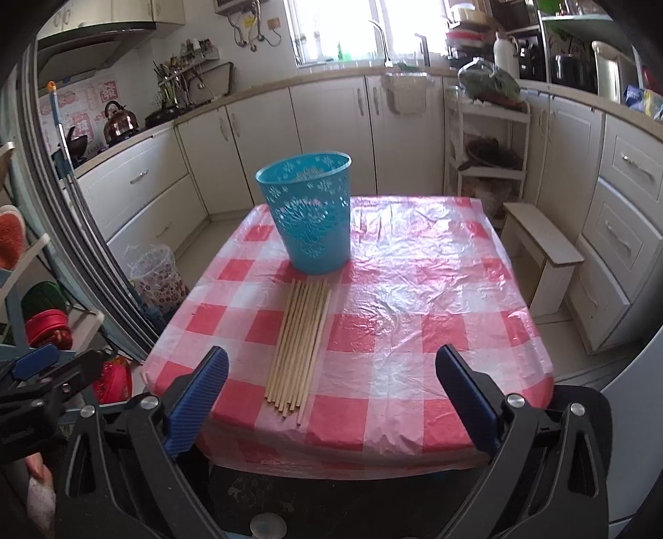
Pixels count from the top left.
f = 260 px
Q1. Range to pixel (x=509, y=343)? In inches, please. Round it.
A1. 10 inches

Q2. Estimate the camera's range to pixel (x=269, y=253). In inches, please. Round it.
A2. 18 inches

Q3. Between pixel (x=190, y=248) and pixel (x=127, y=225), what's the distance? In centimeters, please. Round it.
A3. 49 centimeters

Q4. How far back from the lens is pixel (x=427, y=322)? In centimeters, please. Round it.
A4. 32 centimeters

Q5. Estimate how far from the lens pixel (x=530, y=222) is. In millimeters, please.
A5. 668 millimeters

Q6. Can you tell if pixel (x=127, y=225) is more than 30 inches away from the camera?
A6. yes

